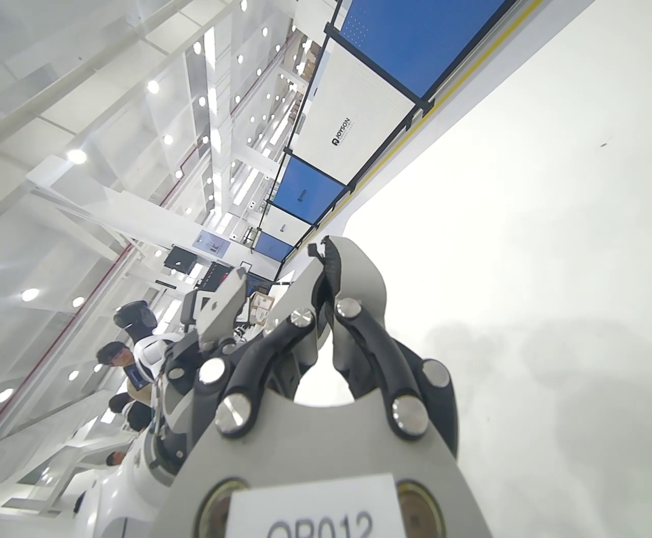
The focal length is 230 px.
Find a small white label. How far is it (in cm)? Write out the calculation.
Position in the image: (360, 507)
Edges: (229, 506), (399, 506)
Size in the image = 399 - 229 = 170 px
True size: about 3.2 cm
Depth = focal length * true size / size in the image = 230 * 3.2 / 170 = 4.3 cm
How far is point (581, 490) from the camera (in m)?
0.123
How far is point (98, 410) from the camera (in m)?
4.309
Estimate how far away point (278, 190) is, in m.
3.025
